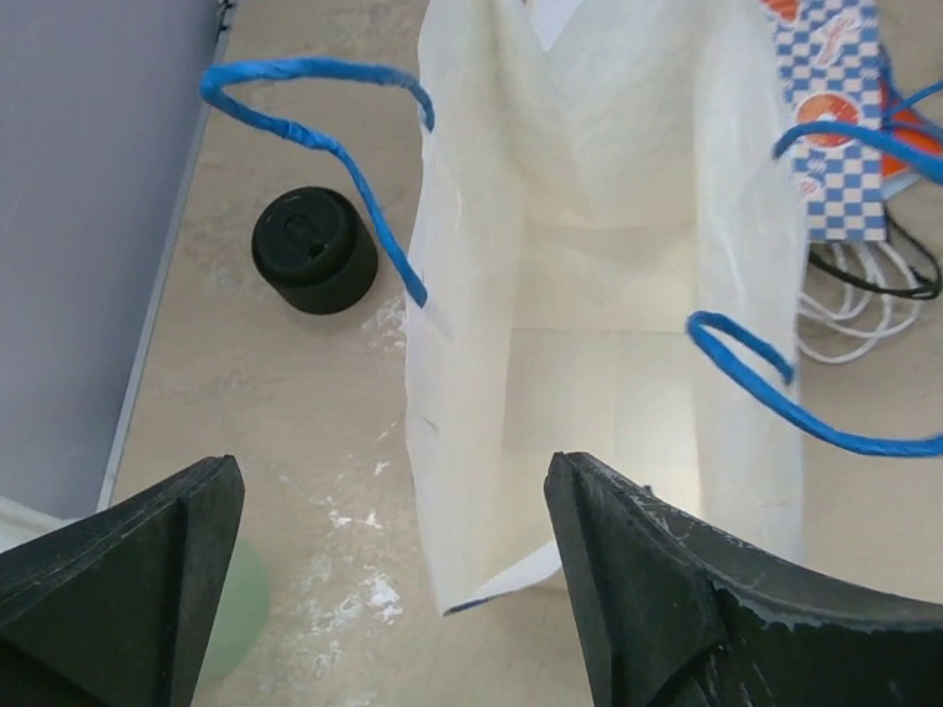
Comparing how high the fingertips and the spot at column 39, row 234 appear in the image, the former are lower.
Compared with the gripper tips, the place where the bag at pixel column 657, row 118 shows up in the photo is higher.
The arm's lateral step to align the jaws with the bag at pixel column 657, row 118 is 11.7 cm right.
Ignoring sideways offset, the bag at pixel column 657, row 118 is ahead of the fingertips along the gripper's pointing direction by 20.8 cm.
